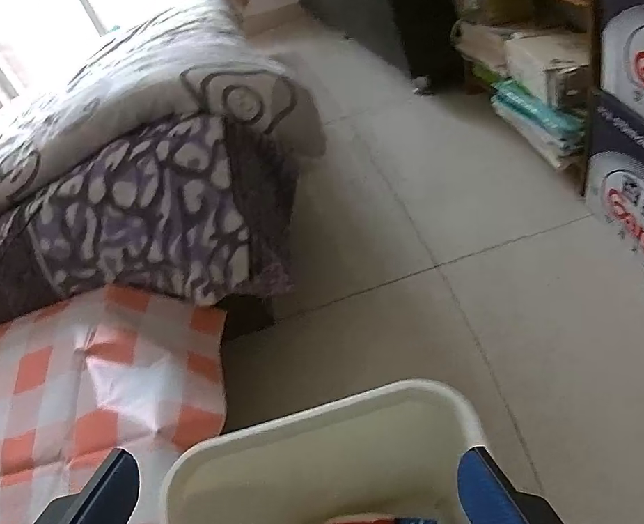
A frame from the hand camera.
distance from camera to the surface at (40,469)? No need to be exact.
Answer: Roughly 30 cm.
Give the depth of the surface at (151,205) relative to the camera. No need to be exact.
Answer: That's 45 cm.
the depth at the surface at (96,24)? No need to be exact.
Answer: Somewhere near 196 cm.
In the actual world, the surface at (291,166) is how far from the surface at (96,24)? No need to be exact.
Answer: Just about 227 cm.
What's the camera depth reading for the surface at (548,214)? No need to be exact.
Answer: The surface at (548,214) sits about 70 cm away.
